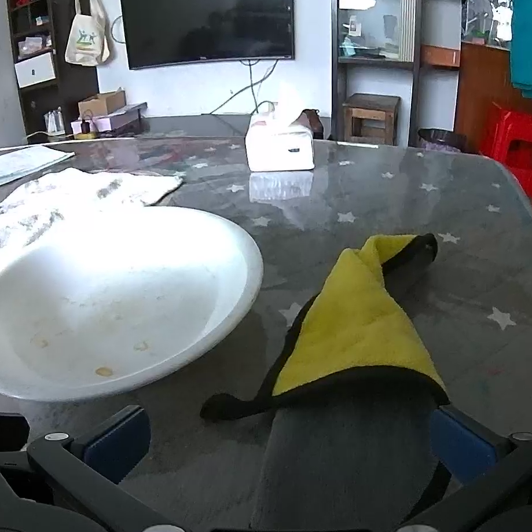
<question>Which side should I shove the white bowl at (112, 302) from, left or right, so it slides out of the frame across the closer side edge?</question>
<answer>Right.</answer>
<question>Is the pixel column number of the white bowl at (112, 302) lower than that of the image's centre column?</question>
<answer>Yes.</answer>
